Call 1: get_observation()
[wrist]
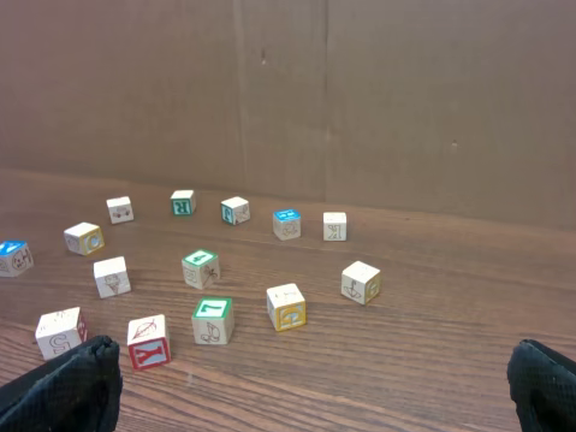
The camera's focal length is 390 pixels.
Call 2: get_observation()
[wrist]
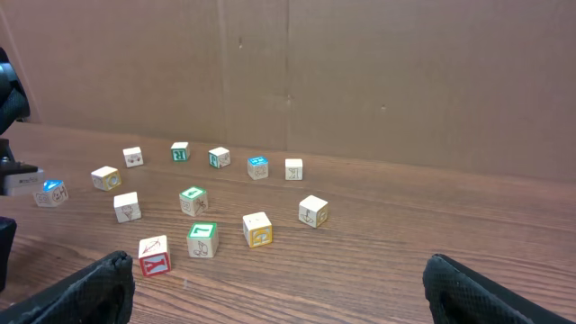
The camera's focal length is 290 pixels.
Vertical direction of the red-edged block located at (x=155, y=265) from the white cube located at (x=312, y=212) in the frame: down
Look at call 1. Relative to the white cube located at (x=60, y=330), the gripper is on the right.
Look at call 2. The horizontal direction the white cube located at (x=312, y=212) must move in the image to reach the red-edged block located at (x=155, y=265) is left.
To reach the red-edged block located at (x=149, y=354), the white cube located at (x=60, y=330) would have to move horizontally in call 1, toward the right.
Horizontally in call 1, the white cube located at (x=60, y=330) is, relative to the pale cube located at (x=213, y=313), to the left.
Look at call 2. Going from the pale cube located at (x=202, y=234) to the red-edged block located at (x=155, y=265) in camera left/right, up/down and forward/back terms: 1.8 in to the left, 1.1 in down and 1.0 in back.
